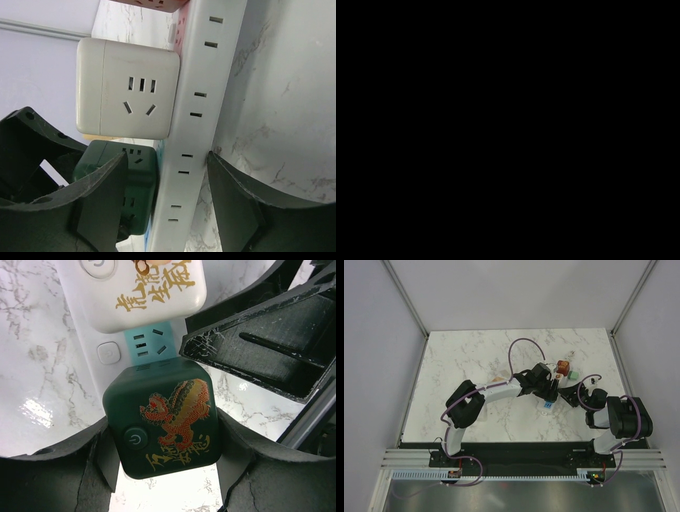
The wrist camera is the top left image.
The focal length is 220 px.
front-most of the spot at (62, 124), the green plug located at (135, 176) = green plug located at (135, 176)
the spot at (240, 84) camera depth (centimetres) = 15
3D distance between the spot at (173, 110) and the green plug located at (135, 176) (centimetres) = 5
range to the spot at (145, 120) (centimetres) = 13
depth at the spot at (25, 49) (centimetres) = 81
